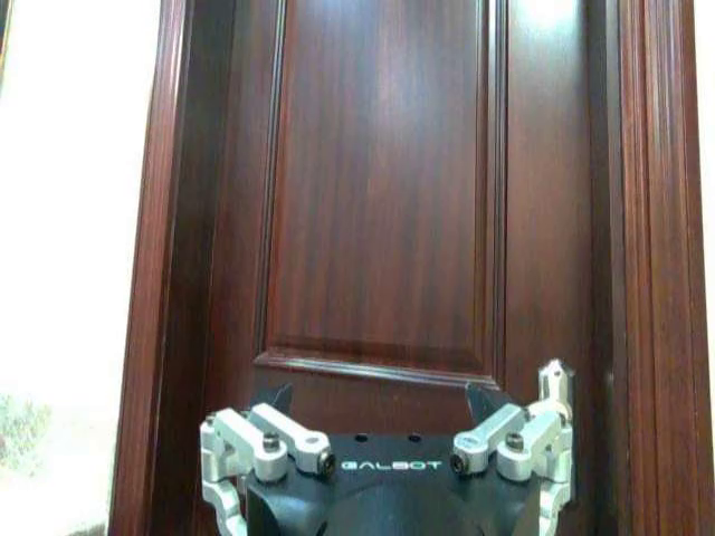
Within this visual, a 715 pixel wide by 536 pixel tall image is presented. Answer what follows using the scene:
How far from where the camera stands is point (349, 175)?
2.185 feet

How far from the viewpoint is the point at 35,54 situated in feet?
2.897

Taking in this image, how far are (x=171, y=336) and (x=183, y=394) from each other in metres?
0.089

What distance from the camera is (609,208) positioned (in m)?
0.432

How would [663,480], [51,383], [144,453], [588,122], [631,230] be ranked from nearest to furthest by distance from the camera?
1. [663,480]
2. [631,230]
3. [588,122]
4. [144,453]
5. [51,383]

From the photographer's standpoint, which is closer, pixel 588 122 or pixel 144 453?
pixel 588 122

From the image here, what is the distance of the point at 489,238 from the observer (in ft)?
1.854

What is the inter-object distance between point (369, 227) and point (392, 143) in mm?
119

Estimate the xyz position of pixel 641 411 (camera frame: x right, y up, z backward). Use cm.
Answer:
(29.1, -10.7, -37.5)

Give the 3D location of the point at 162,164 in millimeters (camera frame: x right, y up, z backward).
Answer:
(-369, 152, -671)

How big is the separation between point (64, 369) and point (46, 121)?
465mm

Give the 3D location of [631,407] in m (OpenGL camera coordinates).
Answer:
(0.286, -0.106, -0.381)

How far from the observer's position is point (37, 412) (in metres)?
0.727

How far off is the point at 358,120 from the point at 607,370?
48.8cm

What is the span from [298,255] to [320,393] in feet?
0.642

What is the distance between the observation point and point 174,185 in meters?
0.671

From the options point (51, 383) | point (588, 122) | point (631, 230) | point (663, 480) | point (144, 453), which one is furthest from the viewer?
point (51, 383)

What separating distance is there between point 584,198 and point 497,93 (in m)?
0.183

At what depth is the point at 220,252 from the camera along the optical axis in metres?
0.747

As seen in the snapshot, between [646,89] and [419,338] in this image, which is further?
[419,338]

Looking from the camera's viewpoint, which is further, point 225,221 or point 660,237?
point 225,221

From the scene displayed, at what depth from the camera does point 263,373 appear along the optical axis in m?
0.679

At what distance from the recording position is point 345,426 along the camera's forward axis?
60.8 centimetres
